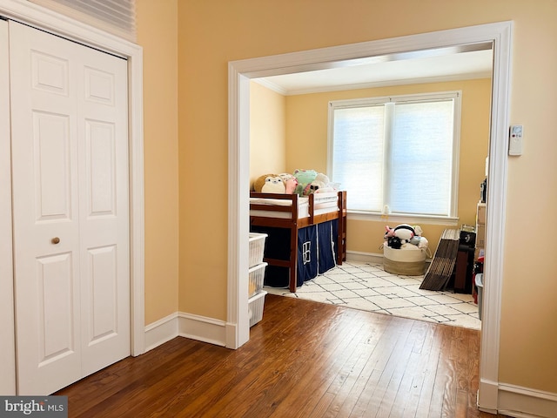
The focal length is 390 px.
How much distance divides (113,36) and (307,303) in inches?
108

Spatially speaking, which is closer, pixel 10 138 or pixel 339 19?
pixel 10 138

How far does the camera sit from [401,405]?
2078mm

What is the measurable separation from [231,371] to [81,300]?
990mm

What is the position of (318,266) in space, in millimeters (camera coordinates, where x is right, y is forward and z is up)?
(489, 4840, -704)

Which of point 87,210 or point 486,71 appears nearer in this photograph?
point 87,210

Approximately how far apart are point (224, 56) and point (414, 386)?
242 centimetres

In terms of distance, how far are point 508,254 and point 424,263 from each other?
3159 mm

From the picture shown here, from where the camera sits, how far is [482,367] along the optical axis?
2076 mm

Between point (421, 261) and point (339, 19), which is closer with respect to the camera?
point (339, 19)

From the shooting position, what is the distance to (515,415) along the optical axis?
79.4 inches

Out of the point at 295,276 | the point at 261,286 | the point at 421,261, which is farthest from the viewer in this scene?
the point at 421,261

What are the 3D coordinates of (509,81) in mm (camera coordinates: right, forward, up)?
(1147, 1946, 633)

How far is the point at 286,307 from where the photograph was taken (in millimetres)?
3664

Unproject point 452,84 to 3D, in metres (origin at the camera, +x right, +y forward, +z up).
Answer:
(2.25, 5.07, 1.61)

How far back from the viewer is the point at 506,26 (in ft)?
6.35

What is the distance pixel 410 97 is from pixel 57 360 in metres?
4.93

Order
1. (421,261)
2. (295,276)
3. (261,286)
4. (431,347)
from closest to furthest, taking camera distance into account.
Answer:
(431,347) < (261,286) < (295,276) < (421,261)

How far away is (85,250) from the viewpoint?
2.28 meters

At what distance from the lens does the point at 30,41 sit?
1.95 m

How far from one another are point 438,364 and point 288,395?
1.06m

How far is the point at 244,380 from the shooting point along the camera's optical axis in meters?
2.32

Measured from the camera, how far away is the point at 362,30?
228cm
